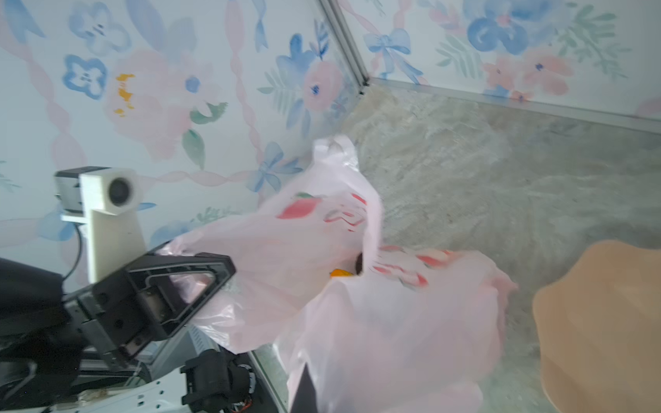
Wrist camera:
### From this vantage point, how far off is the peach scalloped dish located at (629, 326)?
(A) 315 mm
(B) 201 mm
(A)

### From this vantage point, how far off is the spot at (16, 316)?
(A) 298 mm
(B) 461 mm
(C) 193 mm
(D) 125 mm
(C)

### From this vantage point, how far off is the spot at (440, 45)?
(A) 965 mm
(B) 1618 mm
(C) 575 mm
(C)

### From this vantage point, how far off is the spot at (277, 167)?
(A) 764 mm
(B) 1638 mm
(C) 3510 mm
(A)

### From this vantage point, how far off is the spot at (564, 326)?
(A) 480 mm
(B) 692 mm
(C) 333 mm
(C)

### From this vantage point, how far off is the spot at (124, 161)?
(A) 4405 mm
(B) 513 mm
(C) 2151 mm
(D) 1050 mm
(B)

